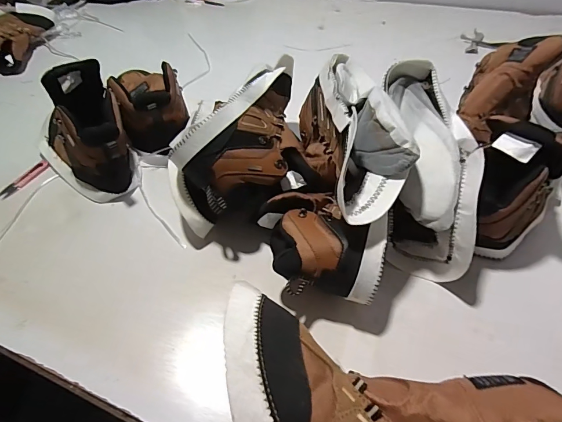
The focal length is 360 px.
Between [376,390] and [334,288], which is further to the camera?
[334,288]

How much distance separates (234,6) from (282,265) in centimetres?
98.8

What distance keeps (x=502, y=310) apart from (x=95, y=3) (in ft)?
4.475

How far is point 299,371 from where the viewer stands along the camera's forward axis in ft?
0.900

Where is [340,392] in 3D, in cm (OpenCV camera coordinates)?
(4.1, 13.0, 27.0)

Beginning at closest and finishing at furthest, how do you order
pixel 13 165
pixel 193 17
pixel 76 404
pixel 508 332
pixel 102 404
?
pixel 102 404 < pixel 508 332 < pixel 13 165 < pixel 76 404 < pixel 193 17

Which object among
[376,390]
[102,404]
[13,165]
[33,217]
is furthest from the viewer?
[13,165]

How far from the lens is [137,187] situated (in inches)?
23.58

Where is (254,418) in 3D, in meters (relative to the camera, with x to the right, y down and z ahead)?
(-0.020, 0.146, 0.256)

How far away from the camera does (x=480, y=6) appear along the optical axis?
1088mm

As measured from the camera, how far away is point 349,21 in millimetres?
1034

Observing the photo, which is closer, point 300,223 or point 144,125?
point 300,223

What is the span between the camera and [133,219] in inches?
22.32

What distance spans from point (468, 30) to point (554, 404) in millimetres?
982

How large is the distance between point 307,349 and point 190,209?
283 millimetres

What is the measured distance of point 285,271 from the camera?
0.439 m

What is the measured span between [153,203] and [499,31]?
0.952 m

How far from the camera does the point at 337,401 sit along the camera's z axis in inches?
10.49

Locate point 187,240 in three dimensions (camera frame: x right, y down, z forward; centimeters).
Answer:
(-14.3, 4.4, 53.8)

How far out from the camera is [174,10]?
3.736ft

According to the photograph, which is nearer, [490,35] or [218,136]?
[218,136]

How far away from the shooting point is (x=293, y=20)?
1041 mm

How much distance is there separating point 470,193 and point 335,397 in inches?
11.38
